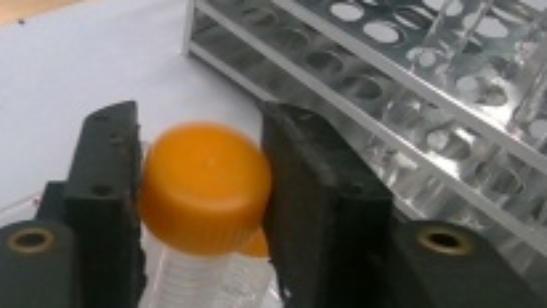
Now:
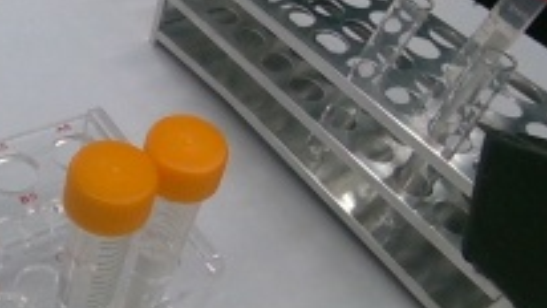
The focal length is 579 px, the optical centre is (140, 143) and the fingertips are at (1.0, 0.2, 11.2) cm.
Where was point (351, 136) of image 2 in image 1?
[419, 133]
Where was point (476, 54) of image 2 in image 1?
out of view
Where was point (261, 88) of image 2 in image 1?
[309, 90]
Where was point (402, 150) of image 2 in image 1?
[481, 143]
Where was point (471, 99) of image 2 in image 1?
out of view
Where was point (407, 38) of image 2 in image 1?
[475, 21]
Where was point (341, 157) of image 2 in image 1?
[410, 158]
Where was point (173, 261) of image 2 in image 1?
out of view
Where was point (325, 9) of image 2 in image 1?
out of view
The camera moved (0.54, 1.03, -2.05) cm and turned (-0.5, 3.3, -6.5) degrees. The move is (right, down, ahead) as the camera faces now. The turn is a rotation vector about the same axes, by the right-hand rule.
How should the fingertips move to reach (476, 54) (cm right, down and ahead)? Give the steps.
In image 1: out of view, so can't triangulate
Estimated depth ≈ 26.0 cm
Right of the camera ≈ 15.2 cm
Down from the camera ≈ -4.1 cm
From the fingertips = (right, down, depth) − fingertips = (15.2, -4.1, 26.0) − (1.0, 0.2, 11.2) = (14.2, -4.3, 14.8) cm
Would the fingertips close on that exact spot? no
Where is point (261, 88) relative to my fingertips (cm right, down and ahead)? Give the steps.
In image 1: (309, 90)
Lens distortion: small
With the camera's turn undone = (309, 90) rotated by (0.5, -3.3, 6.5) degrees = (279, 103)
Disparity in x = 279 − 261 = 18 px
Pixels from centre = 279 − 140 = 139 px
Depth = (focal length × move right − pixels from centre × move ahead) ÷ disparity = (579 × 0.54 − 139 × (-2.05)) ÷ 18 = (312.66 − (-284.95)) ÷ 18 = 597.61 ÷ 18 = 33.2 cm
Right of the camera = (x − centre x) × depth ÷ focal length = (261 − 140) × 33.2 ÷ 579 = 6.9 cm
Down from the camera = (y − centre y) × depth ÷ focal length = (88 − 143) × 33.2 ÷ 579 = -3.2 cm
From the fingertips = (right, down, depth) − fingertips = (6.9, -3.2, 33.2) − (1.0, 0.2, 11.2) = (5.9, -3.4, 22.0) cm
Would the fingertips close on that exact spot? no
